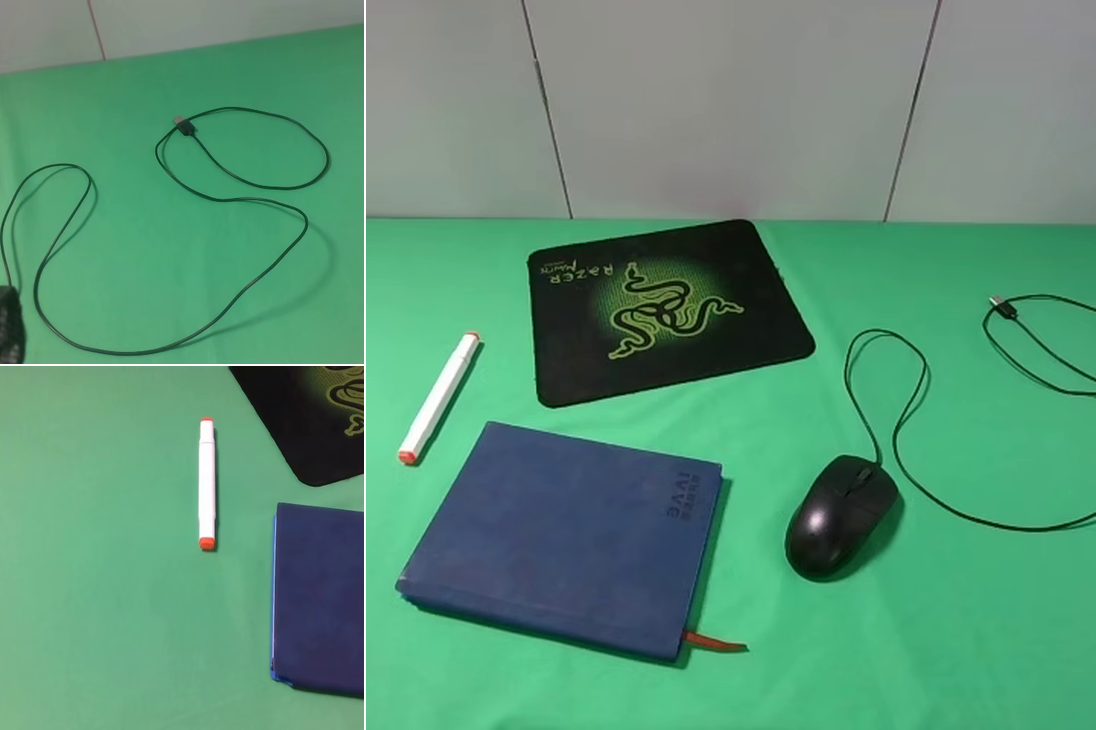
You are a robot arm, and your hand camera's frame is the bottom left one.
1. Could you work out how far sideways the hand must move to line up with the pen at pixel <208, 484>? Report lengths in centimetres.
right: 4.1 centimeters
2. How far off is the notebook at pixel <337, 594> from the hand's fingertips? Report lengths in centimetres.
28.3 centimeters
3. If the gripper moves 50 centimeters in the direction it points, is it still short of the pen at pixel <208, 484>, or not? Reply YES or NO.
NO
